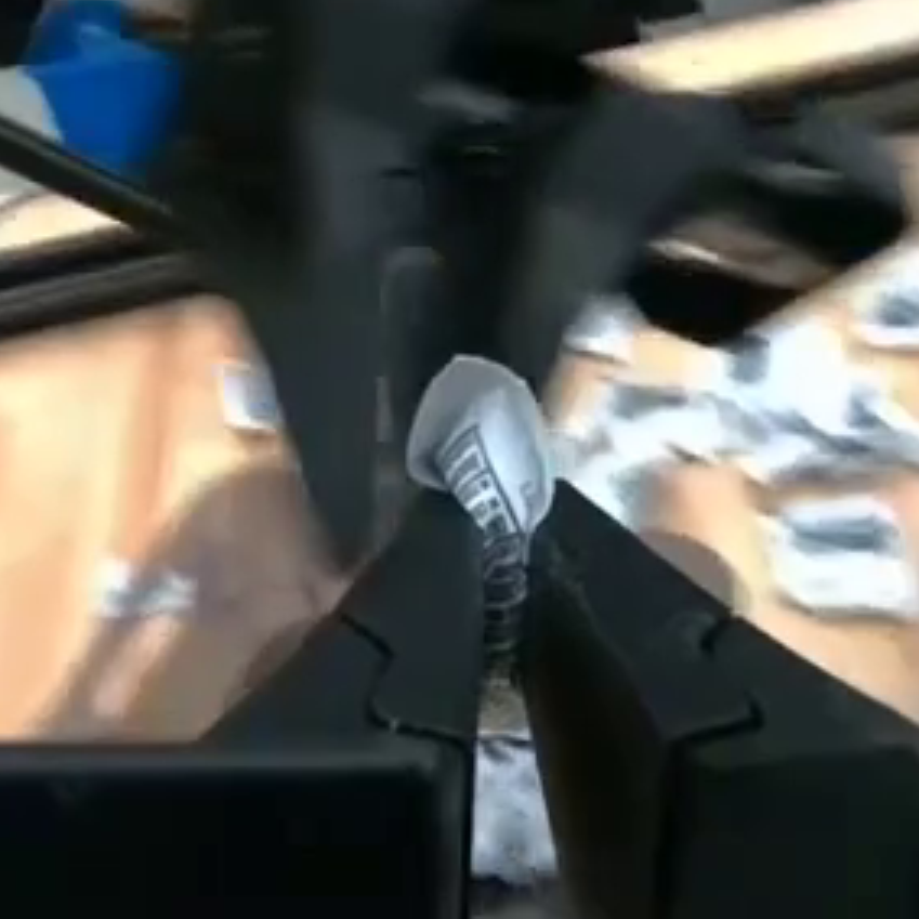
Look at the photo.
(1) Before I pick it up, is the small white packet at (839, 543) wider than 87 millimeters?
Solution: no
